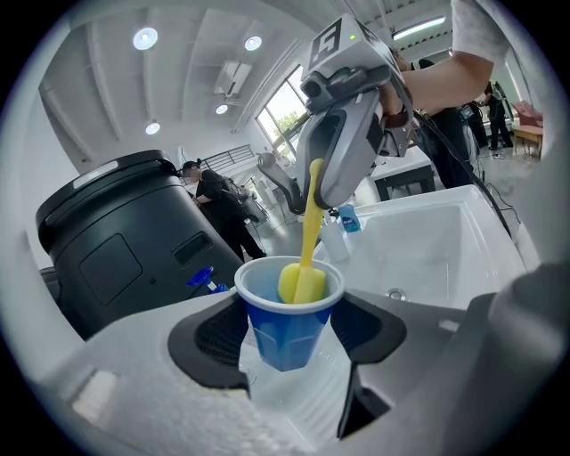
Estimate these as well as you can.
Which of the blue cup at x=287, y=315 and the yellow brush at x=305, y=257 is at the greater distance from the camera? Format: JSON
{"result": "yellow brush"}
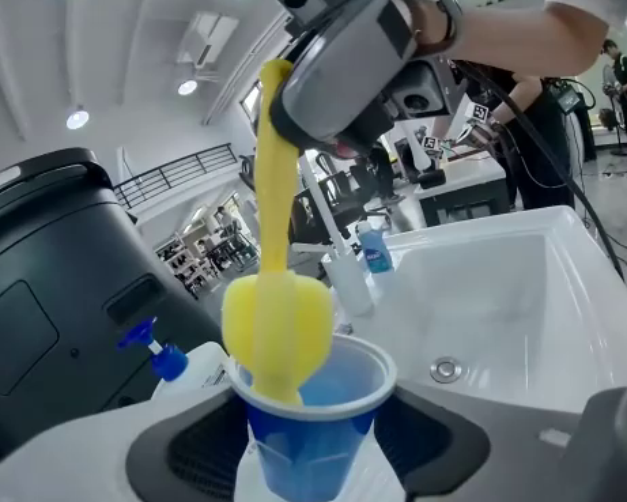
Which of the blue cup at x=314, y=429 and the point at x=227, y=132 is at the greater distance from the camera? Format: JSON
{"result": "point at x=227, y=132"}
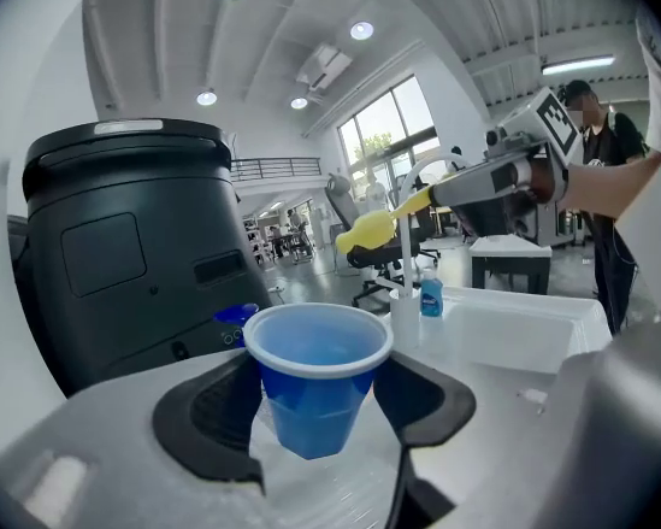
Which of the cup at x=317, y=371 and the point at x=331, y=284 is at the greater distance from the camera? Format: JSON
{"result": "point at x=331, y=284"}
